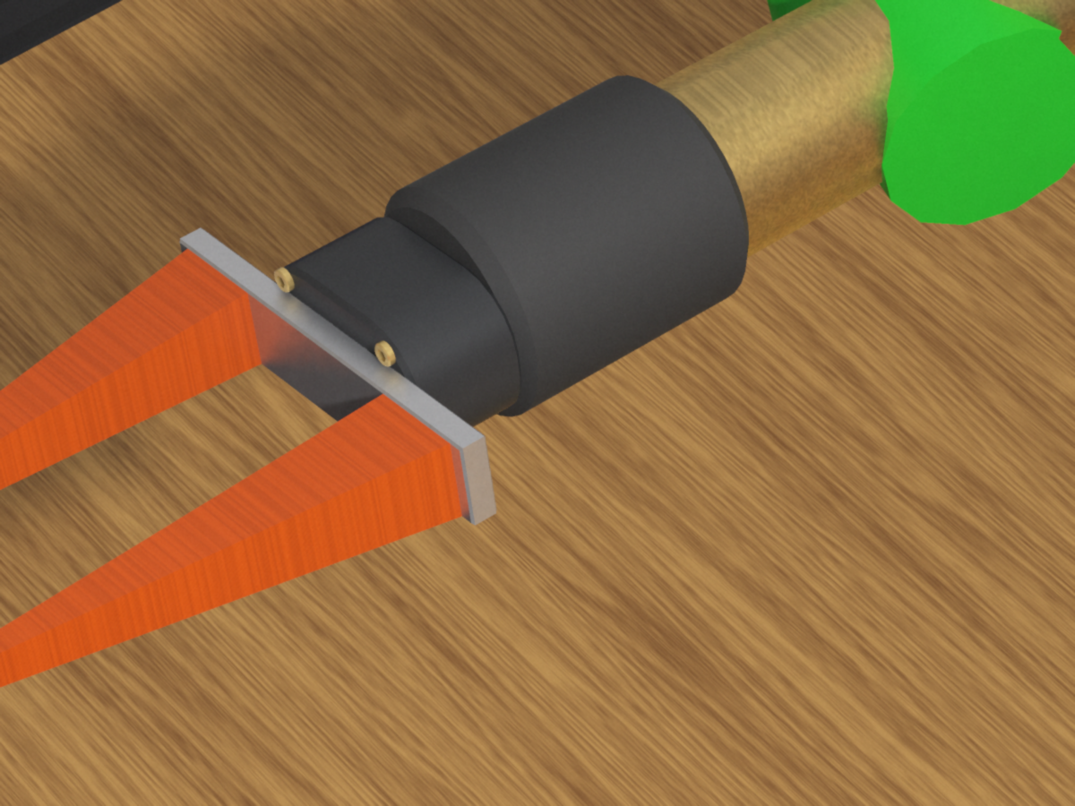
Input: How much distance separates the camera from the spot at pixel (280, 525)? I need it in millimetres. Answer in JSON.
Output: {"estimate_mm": 767}
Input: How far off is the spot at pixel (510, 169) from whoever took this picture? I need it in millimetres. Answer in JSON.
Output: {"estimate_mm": 815}
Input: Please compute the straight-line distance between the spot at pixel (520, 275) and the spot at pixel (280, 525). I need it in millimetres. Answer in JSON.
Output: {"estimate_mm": 74}
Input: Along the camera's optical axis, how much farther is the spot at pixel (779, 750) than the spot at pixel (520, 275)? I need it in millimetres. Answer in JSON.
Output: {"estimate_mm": 354}
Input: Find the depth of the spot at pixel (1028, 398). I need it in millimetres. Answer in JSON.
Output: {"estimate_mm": 1242}
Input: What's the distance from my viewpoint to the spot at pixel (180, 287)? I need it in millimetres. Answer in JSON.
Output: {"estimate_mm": 826}
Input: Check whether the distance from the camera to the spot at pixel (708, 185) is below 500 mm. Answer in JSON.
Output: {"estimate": false}
